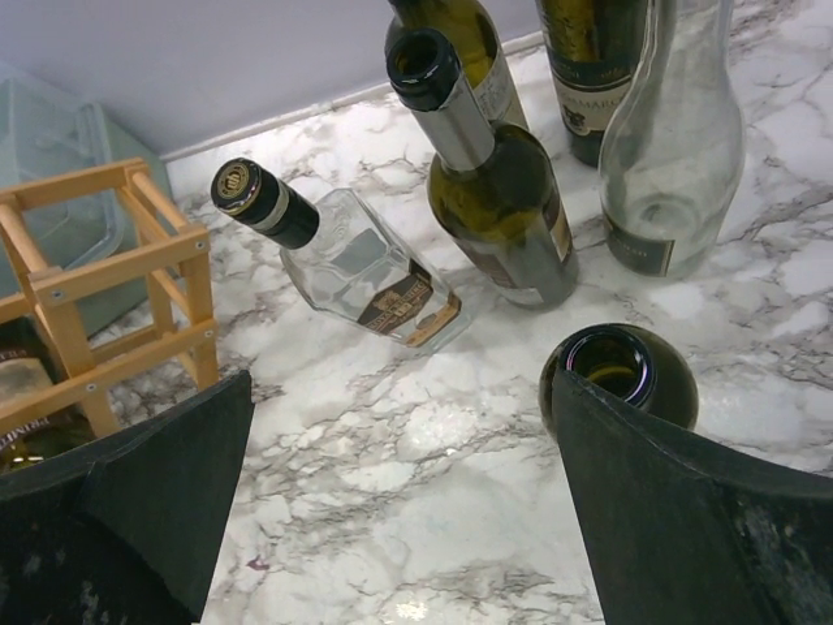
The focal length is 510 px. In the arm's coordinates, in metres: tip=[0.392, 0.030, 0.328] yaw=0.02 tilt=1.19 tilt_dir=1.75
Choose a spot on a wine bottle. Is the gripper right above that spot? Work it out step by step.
Wine bottle: at (461, 20)
Spot straight below the gripper: (555, 435)
Offset right in the picture ≈ -0.003 m
Offset up in the picture ≈ 0.230 m
Picture right, in the arm's axes = (cos(yaw), sin(yaw)) = (cos(0.02), sin(0.02)) = (1.000, 0.020)
Picture up, in the arm's axes = (-sin(yaw), cos(yaw)) = (-0.020, 1.000)
Move = offset right · picture right + offset up · picture up = -0.003 · (1.000, 0.020) + 0.230 · (-0.020, 1.000) = (-0.008, 0.230) m
Target = tip + move = (0.392, 0.030) + (-0.008, 0.230) = (0.384, 0.260) m
Distance to move = √((-0.008)² + 0.230²) = 0.230 m
Lined up (within 0.02 m)? 0.230 ≥ 0.02, so no
